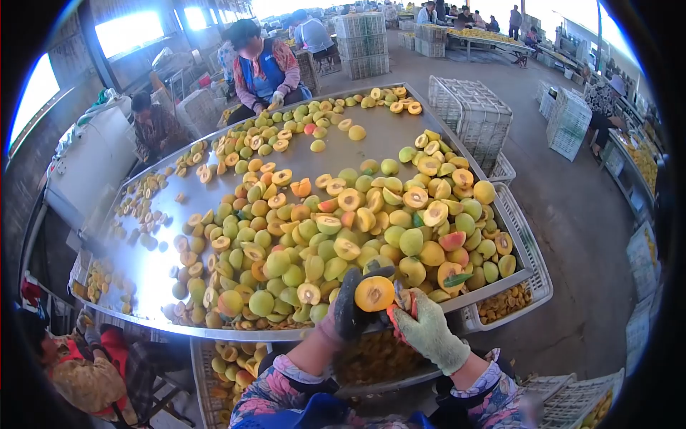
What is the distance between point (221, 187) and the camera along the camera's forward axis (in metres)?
0.862

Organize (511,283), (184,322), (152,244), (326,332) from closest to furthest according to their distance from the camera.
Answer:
(326,332)
(511,283)
(184,322)
(152,244)

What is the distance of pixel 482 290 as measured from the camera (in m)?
0.372

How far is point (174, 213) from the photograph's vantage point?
2.646ft

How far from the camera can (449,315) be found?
673 mm

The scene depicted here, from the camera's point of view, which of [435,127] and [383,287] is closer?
[383,287]

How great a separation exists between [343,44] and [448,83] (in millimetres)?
1797

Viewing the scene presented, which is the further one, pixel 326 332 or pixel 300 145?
pixel 300 145

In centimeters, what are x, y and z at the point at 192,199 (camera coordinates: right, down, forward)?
(-67.7, -6.3, 86.0)

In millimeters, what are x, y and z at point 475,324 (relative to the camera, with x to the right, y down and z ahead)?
(406, 329, 486)

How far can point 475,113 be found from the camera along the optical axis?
0.651 metres

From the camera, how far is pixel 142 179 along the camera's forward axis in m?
1.045

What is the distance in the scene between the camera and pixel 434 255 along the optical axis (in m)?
0.414

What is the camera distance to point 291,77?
44.06 inches

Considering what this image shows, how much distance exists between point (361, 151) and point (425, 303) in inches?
23.50

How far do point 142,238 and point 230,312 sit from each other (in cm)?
82.3

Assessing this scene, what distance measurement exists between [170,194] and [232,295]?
2.809 ft

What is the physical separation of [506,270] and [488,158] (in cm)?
64.8

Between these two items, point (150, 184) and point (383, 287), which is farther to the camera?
point (150, 184)

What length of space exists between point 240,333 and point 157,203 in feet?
3.127

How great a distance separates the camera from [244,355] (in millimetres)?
599

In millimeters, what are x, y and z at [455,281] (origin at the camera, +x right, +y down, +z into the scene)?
(247, 144, 396)

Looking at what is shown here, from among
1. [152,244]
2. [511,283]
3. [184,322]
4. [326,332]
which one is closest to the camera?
[326,332]
